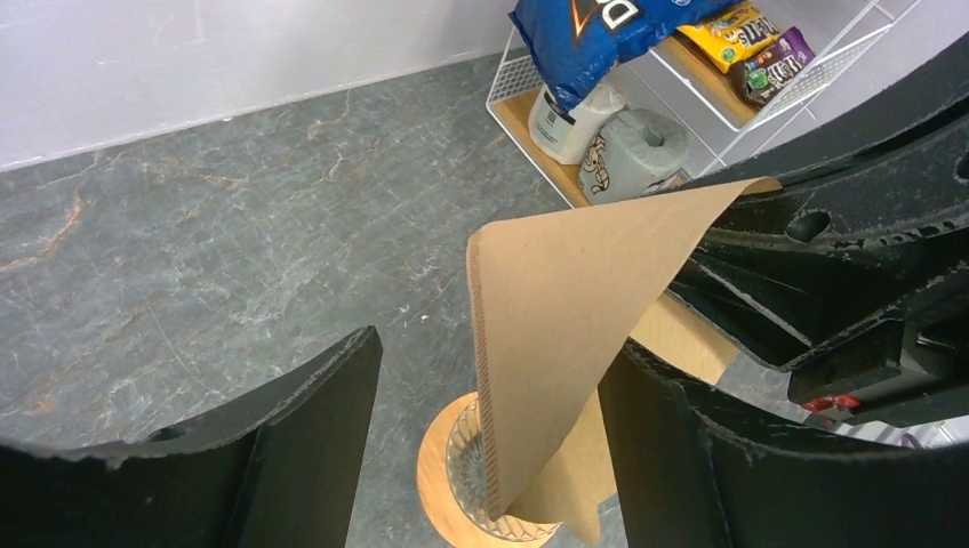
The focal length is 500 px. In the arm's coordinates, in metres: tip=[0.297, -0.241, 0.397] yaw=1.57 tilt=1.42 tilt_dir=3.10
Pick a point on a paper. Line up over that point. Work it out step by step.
Paper: at (574, 268)
Spot straight below the gripper: (394, 492)
Gap right in the picture ≈ 0.016 m
Gap up in the picture ≈ 0.007 m
Picture right, in the arm's axes = (cos(yaw), sin(yaw)) = (cos(1.57), sin(1.57)) = (0.001, 1.000)
Picture up, in the arm's axes = (-sin(yaw), cos(yaw)) = (-1.000, 0.001)
Move = gap right * picture right + gap up * picture up = 0.016 * (0.001, 1.000) + 0.007 * (-1.000, 0.001) = (-0.007, 0.016) m
New position = tip + move = (0.297, -0.241) + (-0.007, 0.016) = (0.290, -0.225) m
Length of the move = sqrt((-0.007)^2 + 0.016^2) = 0.017 m
Already lined up (within 0.02 m)? 0.017 < 0.02, so yes
